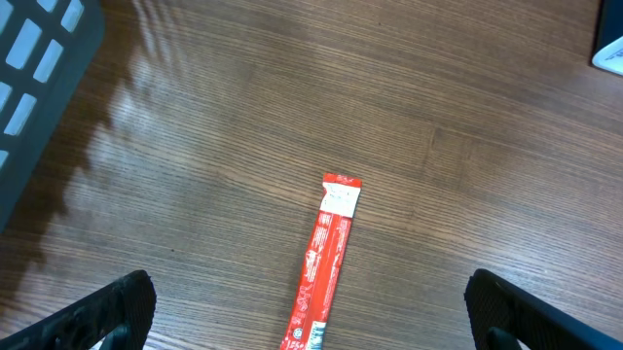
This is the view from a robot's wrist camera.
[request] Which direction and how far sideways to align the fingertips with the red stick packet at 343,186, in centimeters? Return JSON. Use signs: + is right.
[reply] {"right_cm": 2.5}
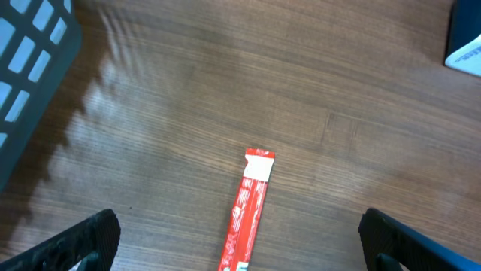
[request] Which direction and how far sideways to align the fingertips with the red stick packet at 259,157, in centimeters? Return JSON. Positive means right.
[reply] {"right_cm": 2.0}
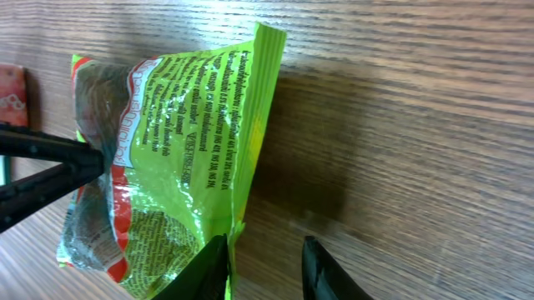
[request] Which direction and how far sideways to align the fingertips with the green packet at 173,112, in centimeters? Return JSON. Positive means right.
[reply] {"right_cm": -3.2}
